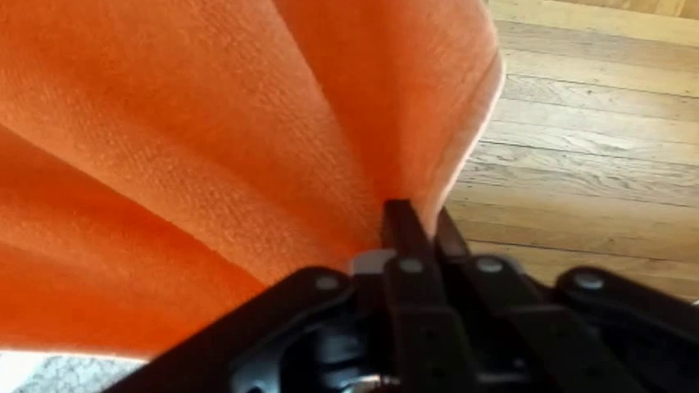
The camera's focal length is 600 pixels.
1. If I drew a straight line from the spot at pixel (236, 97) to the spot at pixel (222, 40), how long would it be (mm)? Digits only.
18
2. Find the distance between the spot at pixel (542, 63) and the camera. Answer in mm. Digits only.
1249
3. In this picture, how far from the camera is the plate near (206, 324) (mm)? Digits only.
Not in frame
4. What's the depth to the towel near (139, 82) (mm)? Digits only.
178
